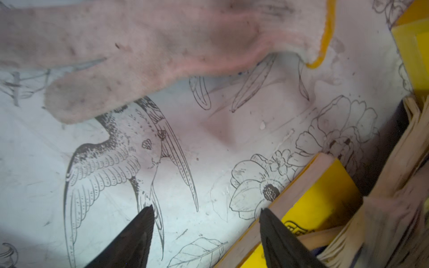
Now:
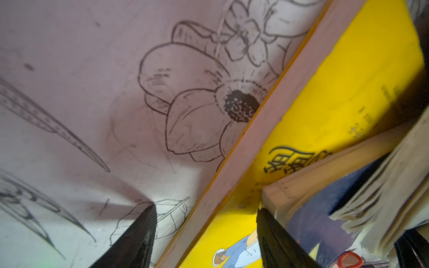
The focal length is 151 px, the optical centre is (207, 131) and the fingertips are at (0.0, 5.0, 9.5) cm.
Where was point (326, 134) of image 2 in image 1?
[314, 220]
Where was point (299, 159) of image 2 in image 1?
[299, 232]
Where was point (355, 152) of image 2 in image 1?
[324, 234]
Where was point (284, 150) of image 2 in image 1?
[292, 224]
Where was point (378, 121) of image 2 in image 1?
[341, 217]
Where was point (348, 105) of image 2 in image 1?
[325, 206]
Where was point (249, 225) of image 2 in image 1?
out of view
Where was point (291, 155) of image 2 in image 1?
[295, 227]
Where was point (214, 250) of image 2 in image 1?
out of view
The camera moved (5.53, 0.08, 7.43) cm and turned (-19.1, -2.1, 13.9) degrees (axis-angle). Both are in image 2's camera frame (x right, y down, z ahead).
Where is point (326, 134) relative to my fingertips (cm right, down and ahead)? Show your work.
Match in image 1: (314, 220)
Lens distortion: small
Corrected for the turn = (314, 220) rotated by (19.1, 2.1, -13.9) degrees = (323, 138)
Shift in y = 138 − 134 = 4 px, too small to triangulate
Depth ≈ 9.1 cm
Right of the camera = (x − centre x) × depth ÷ focal length = (326 − 207) × 9.1 ÷ 151 = 7.2 cm
Down from the camera = (y − centre y) × depth ÷ focal length = (134 − 131) × 9.1 ÷ 151 = 0.2 cm
Offset = (right, down, depth) − fingertips = (7.2, 0.2, 9.1) − (0.0, 5.0, 9.5) = (7.2, -4.8, -0.4) cm
Would the fingertips close on that exact spot? no
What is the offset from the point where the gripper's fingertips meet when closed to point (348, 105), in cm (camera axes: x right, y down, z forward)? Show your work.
Match in image 1: (325, 206)
Lens distortion: small, but non-square pixels can throw off triangulation
Depth ≈ 8.6 cm
Right of the camera = (x − centre x) × depth ÷ focal length = (348 − 207) × 8.6 ÷ 151 = 8.0 cm
Down from the camera = (y − centre y) × depth ÷ focal length = (105 − 131) × 8.6 ÷ 151 = -1.5 cm
Offset = (right, down, depth) − fingertips = (8.0, -1.5, 8.6) − (0.0, 5.0, 9.5) = (8.0, -6.5, -0.9) cm
Would the fingertips close on that exact spot? no
